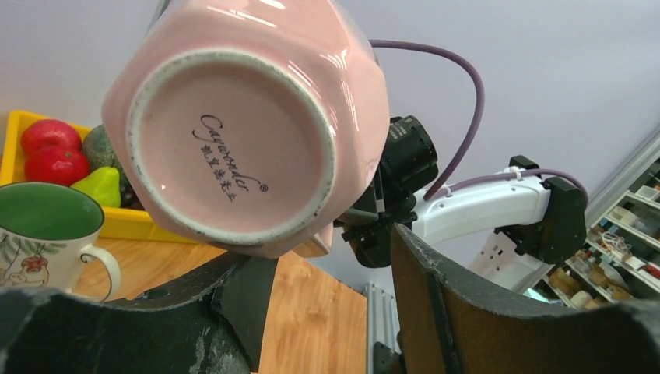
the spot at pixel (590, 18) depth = 645 mm.
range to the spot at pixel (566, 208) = 408 mm.
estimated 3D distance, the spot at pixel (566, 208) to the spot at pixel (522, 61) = 402 mm.
